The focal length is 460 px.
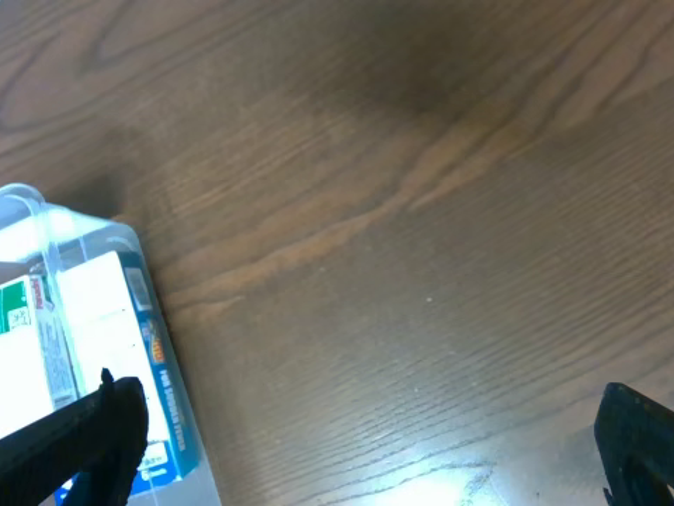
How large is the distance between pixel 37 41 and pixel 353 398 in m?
0.408

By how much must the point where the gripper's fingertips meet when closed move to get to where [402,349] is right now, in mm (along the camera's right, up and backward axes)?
(39, -33, -221)

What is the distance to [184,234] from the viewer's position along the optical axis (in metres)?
0.366

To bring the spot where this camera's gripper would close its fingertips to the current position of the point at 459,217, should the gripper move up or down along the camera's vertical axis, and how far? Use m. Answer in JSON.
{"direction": "up", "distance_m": 0.059}

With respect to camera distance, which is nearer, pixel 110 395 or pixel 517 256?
pixel 110 395

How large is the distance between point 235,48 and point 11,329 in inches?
10.25

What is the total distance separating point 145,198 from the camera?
1.238ft

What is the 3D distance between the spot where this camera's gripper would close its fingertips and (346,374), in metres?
0.237

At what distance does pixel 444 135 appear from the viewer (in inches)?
12.47

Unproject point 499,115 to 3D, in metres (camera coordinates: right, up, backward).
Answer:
(0.113, 0.095, -0.308)

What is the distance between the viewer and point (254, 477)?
33.9 centimetres

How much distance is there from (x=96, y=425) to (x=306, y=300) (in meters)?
0.256

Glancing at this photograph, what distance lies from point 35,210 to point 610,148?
382 millimetres

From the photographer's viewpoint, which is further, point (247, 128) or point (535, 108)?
point (247, 128)

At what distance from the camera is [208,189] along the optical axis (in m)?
0.363

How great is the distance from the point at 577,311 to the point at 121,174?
0.362 meters

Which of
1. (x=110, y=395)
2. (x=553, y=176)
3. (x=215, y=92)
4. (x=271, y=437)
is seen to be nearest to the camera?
(x=110, y=395)

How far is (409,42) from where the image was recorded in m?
0.327

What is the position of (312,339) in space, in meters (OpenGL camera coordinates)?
(-0.017, -0.063, -0.334)

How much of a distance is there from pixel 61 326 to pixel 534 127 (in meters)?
0.361

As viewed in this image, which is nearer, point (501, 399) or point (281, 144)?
point (501, 399)

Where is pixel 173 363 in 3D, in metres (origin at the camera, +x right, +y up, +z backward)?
(-0.121, -0.082, -0.350)

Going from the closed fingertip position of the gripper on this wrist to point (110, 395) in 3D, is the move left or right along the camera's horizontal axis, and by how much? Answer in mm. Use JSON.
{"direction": "left", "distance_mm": 48}

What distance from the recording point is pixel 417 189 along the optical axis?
32.0cm

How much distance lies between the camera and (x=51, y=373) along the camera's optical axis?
32.4 centimetres

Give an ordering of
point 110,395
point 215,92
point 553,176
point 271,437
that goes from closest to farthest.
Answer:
1. point 110,395
2. point 553,176
3. point 271,437
4. point 215,92

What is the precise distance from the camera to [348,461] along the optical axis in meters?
0.321
